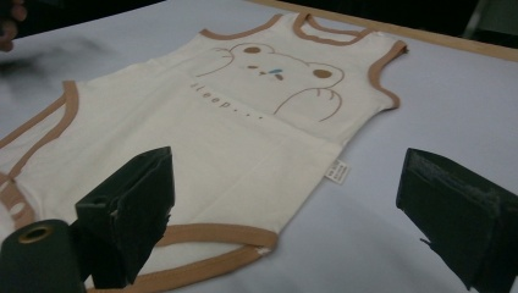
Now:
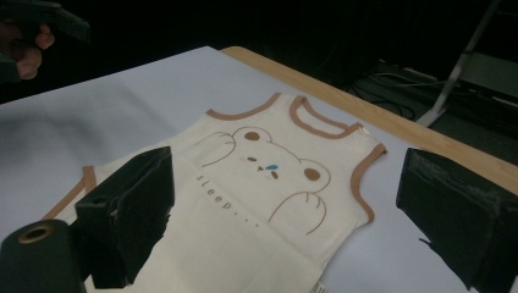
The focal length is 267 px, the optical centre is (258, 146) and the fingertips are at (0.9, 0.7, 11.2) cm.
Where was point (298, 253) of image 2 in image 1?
[312, 136]
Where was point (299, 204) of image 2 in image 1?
[310, 98]
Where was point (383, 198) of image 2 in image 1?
[407, 86]
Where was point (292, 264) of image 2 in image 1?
[305, 146]
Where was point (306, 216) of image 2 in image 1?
[318, 107]
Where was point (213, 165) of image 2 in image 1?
[209, 74]
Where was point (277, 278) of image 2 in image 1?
[288, 159]
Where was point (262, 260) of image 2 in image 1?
[268, 146]
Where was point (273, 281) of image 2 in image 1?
[282, 162]
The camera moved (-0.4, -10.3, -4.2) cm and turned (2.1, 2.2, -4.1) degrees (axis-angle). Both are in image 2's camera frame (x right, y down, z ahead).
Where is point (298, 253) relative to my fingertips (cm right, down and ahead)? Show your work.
In image 1: (312, 136)
Lens distortion: small
Without the rotation = (312, 136) rotated by (-2.1, -2.2, 4.1) degrees = (302, 149)
Shift in y = 149 - 253 = -104 px
Pixels from centre = 149 - 146 = 3 px
Depth = (focal length · move down - pixels from centre · move ahead) / shift = (267 · (-10.3) - 3 · (-4.2)) / (-104) = (-2750.1 - (-12.6)) / (-104) = -2737.5 / (-104) = 26.3 cm
Right of the camera ≈ 4.0 cm
Down from the camera ≈ 10.7 cm
Offset = (right, down, depth) - fingertips = (4.0, 10.7, 26.3) - (0.9, 0.7, 11.2) = (3.1, 10.0, 15.1) cm
Between the fingers? no
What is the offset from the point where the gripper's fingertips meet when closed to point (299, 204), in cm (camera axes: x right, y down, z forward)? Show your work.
In image 1: (310, 98)
Lens distortion: small
Without the rotation = (310, 98) rotated by (-2.1, -2.2, 4.1) degrees = (302, 112)
Shift in y = 112 - 204 = -92 px
Pixels from centre = 112 - 146 = -34 px
Depth = (focal length · move down - pixels from centre · move ahead) / shift = (267 · (-10.3) - (-34) · (-4.2)) / (-92) = (-2750.1 - 142.8) / (-92) = -2892.9 / (-92) = 31.4 cm
Right of the camera = (x - centre x) · depth / focal length = (299 - 258) · 31.4 / 267 = 4.8 cm
Down from the camera = (y - centre y) · depth / focal length = (204 - 146) · 31.4 / 267 = 6.8 cm
Offset = (right, down, depth) - fingertips = (4.8, 6.8, 31.4) - (0.9, 0.7, 11.2) = (3.9, 6.1, 20.2) cm
Between the fingers? no
